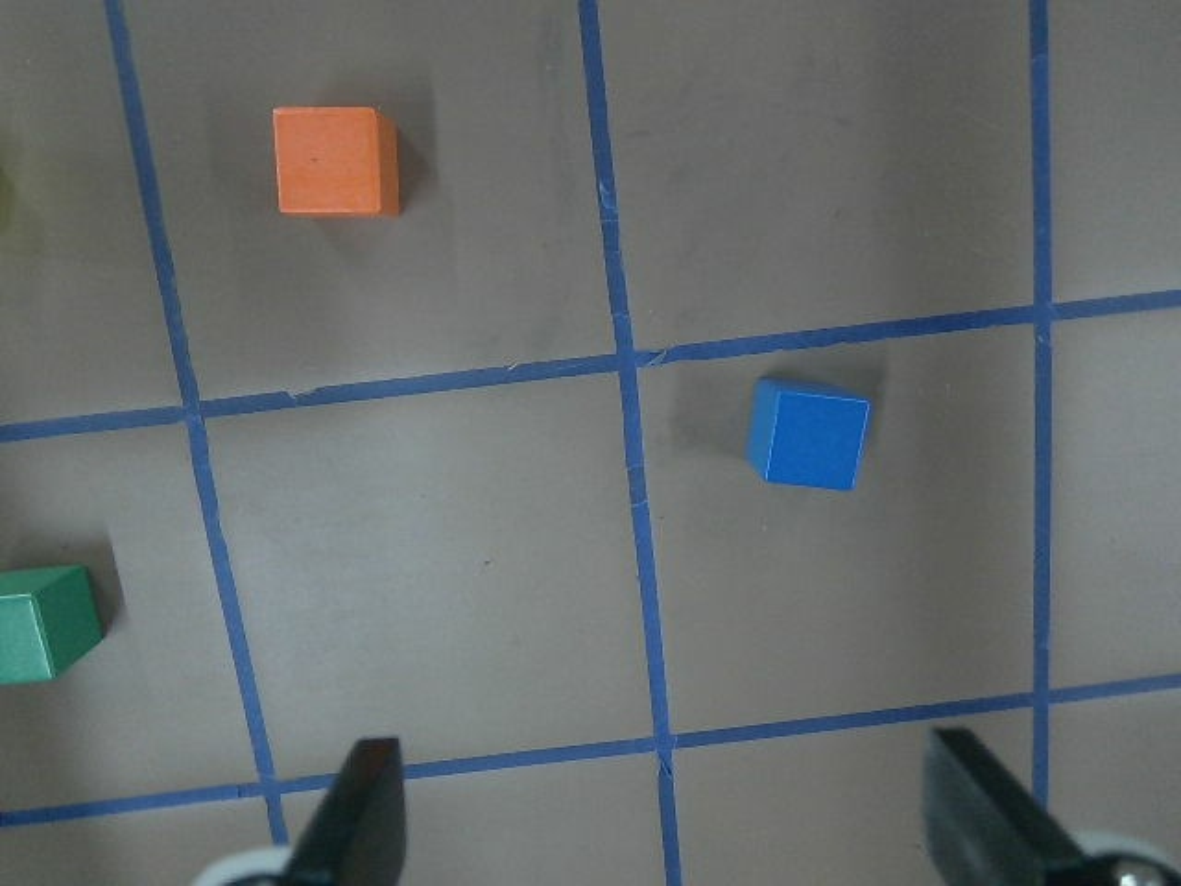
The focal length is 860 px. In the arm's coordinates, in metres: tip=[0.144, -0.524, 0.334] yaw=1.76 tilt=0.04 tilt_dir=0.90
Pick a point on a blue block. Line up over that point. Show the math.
Blue block: at (805, 442)
Going straight down, the gripper lands at: (601, 460)
Error right in the picture ≈ 0.106 m
Error up in the picture ≈ 0.015 m
Picture right, in the arm's axes = (cos(yaw), sin(yaw)) = (cos(1.76), sin(1.76)) = (-0.188, 0.982)
Picture up, in the arm's axes = (-sin(yaw), cos(yaw)) = (-0.982, -0.188)
Move = error right · picture right + error up · picture up = 0.106 · (-0.188, 0.982) + 0.015 · (-0.982, -0.188) = (-0.035, 0.101) m
Target = tip + move = (0.144, -0.524) + (-0.035, 0.101) = (0.109, -0.423) m
Distance to move = √((-0.035)² + 0.101²) = 0.107 m
Lined up before the move (within 0.02 m)? 0.107 ≥ 0.02, so no
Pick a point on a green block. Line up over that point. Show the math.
Green block: at (50, 628)
Going straight down, the gripper lands at: (601, 460)
Error right in the picture ≈ -0.304 m
Error up in the picture ≈ -0.076 m
Picture right, in the arm's axes = (cos(yaw), sin(yaw)) = (cos(1.76), sin(1.76)) = (-0.188, 0.982)
Picture up, in the arm's axes = (-sin(yaw), cos(yaw)) = (-0.982, -0.188)
Move = error right · picture right + error up · picture up = -0.304 · (-0.188, 0.982) + (-0.076) · (-0.982, -0.188) = (0.132, -0.284) m
Target = tip + move = (0.144, -0.524) + (0.132, -0.284) = (0.276, -0.808) m
Distance to move = √(0.132² + (-0.284)²) = 0.313 m
Lined up before the move (within 0.02 m)? 0.313 ≥ 0.02, so no
